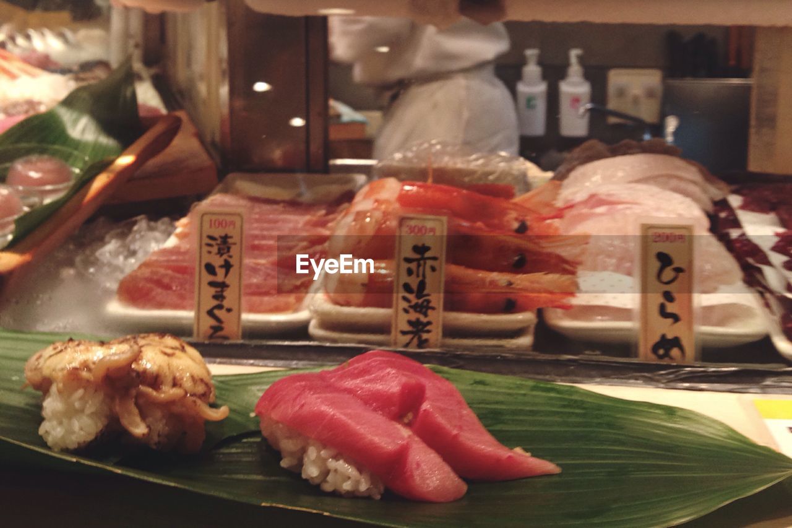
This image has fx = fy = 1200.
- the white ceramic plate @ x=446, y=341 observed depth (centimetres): 60
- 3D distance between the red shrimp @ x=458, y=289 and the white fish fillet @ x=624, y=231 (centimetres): 9
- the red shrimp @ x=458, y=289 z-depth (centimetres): 61
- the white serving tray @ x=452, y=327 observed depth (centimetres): 61
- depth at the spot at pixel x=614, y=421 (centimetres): 52
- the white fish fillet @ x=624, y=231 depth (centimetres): 63
